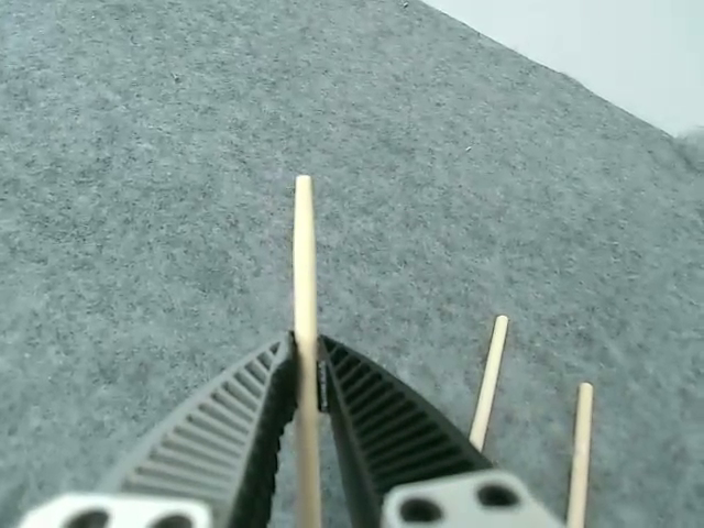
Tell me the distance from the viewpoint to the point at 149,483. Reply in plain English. Roughly 7.9 centimetres.
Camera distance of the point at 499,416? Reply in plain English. I'd estimate 21.9 centimetres.
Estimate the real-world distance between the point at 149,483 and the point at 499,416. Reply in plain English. My estimate is 17.4 centimetres.
